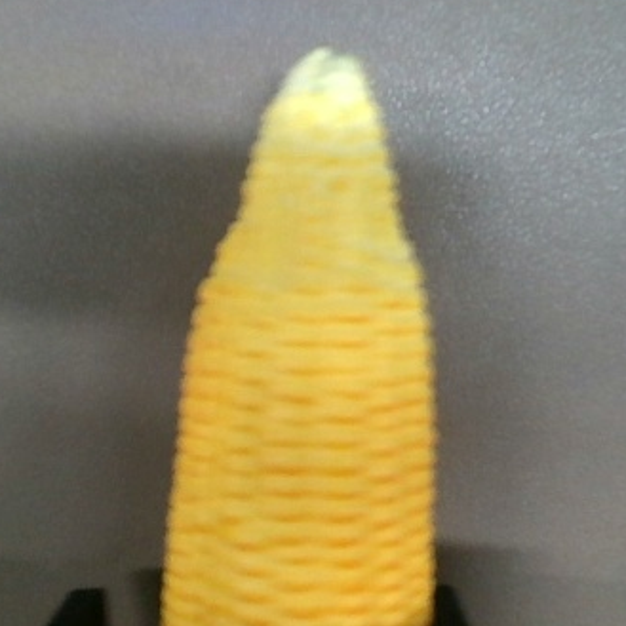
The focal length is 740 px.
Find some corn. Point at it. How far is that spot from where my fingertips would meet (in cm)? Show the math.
Where the fingertips would meet: at (264, 611), depth ≈ 16.4 cm
Corn: at (305, 436), depth ≈ 11.1 cm
Forward = object depth - fingertip depth = 11.1 - 16.4 = -5.3 cm
Right of the fingertips ≈ 1.0 cm
Down from the fingertips ≈ -4.6 cm
Straight-line distance = sqrt(forward^2 + right^2 + down^2) = sqrt((-5.3)^2 + 1.0^2 + (-4.6)^2) = 7.1 cm
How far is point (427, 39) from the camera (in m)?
0.127
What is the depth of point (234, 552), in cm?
11.5
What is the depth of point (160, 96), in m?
0.131
